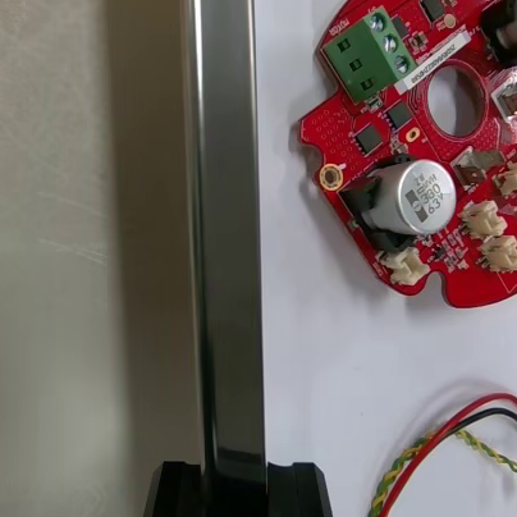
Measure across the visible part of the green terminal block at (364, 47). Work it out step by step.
Real span: about 1.8 cm
Edge pixels: (351, 26), (387, 85)
Span in the image = sqrt((387 - 351)^2 + (85 - 26)^2) = 69 px
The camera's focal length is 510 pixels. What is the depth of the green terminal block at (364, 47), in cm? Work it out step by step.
Distance = focal length * real span / span in the image = 510 * 1.8 / 69 = 13.3 cm
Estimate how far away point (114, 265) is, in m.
0.12
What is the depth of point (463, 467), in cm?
17.9
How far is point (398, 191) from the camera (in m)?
0.13
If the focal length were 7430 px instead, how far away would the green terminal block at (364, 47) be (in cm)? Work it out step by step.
Distance = focal length * real span / span in the image = 7430 * 1.8 / 69 = 193.8 cm
